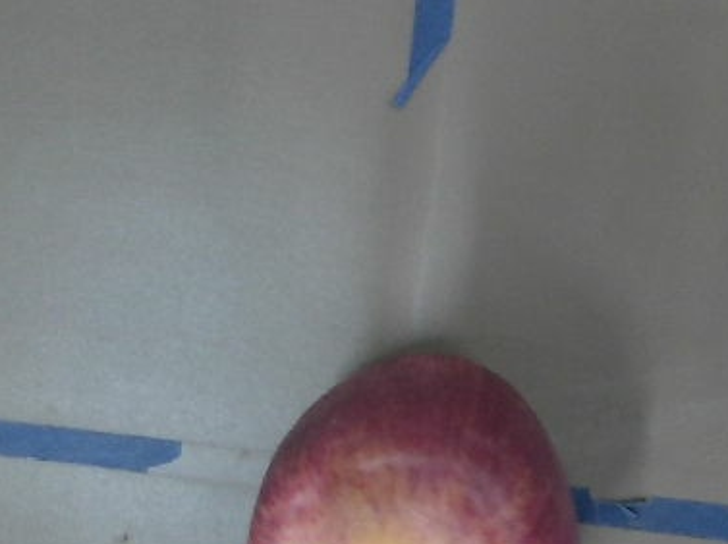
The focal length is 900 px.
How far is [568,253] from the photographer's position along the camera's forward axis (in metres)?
0.226

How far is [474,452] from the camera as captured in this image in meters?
0.184

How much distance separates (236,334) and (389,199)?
2.13 inches

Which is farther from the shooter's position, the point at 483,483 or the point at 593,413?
the point at 593,413

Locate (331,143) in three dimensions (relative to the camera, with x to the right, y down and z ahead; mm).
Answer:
(-8, -33, 230)

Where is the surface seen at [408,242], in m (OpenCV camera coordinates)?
(0.011, -0.008, 0.231)

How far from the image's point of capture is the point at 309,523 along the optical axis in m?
0.183

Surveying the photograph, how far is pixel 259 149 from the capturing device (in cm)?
23.3

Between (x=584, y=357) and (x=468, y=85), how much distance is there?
0.076 metres

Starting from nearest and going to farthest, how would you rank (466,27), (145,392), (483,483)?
(483,483) < (466,27) < (145,392)

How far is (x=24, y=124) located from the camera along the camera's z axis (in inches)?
9.43

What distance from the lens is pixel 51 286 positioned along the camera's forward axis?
0.244 metres

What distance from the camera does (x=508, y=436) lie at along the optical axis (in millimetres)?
190

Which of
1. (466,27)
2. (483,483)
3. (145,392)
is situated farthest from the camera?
(145,392)

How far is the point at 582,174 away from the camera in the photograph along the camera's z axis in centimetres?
22.3

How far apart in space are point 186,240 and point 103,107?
0.132ft

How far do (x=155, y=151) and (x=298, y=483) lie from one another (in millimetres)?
98

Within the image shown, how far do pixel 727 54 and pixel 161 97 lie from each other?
0.468 ft

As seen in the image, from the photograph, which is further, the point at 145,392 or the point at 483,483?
the point at 145,392

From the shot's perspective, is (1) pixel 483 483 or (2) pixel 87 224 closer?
(1) pixel 483 483

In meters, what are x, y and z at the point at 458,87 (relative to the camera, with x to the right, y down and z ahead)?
(0.024, -0.046, 0.225)

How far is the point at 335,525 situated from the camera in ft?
0.593
